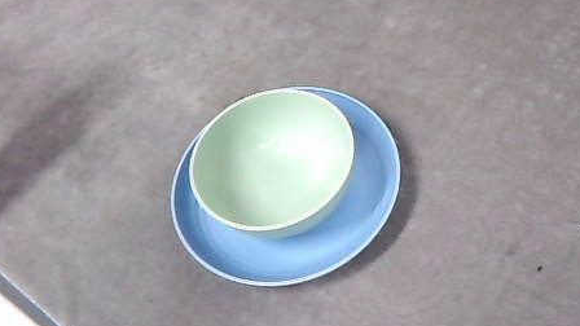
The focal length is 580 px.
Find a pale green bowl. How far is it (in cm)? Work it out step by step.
Position in the image: (271, 166)
Edges: (248, 231), (295, 91)
Apparent span = sqrt((295 - 248)^2 + (231 - 91)^2) = 148 px
Real span: about 12.6 cm
Distance from the camera = focal length * real span / apparent span = 580 * 12.6 / 148 = 49.4 cm
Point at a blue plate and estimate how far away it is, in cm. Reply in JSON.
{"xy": [245, 258], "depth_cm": 48.7}
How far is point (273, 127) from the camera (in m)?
0.516
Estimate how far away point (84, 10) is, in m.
0.685
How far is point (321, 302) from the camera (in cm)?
46.4
